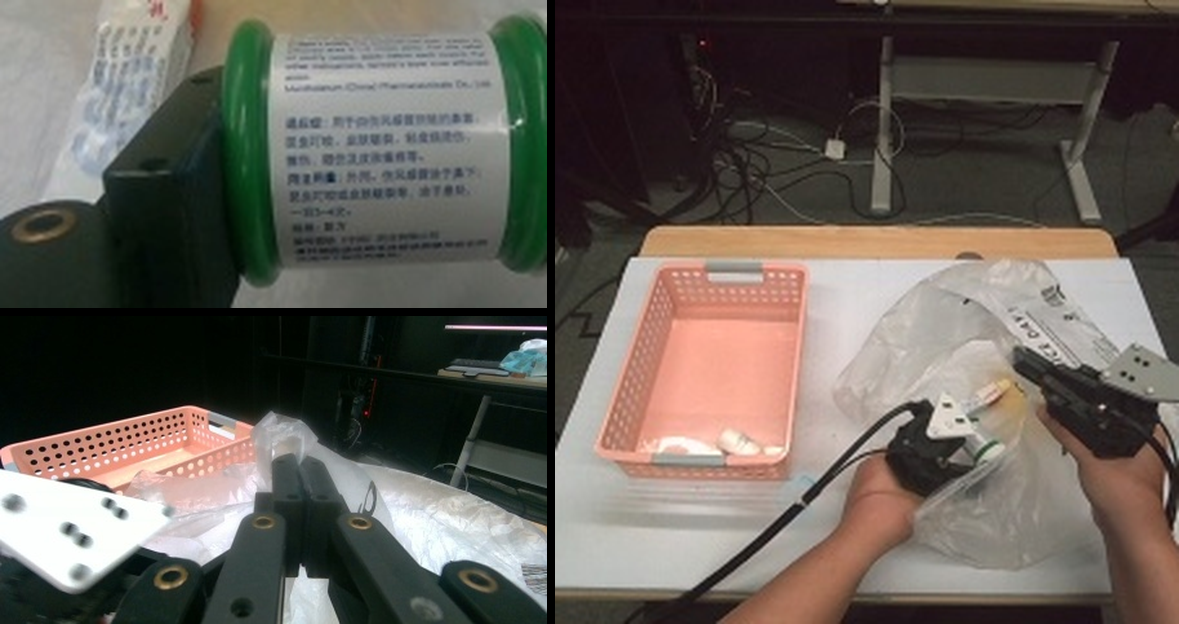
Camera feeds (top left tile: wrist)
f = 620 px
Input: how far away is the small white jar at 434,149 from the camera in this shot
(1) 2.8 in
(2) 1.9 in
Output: 1
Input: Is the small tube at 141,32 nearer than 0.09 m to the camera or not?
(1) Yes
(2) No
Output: 2
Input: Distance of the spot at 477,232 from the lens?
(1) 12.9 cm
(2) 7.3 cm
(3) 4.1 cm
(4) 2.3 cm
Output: 2
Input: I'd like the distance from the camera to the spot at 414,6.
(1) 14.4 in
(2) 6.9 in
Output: 2
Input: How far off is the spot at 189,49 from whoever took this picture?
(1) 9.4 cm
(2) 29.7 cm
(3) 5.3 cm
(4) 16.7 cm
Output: 4
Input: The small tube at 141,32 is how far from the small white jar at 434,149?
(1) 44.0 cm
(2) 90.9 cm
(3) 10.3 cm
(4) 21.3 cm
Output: 3
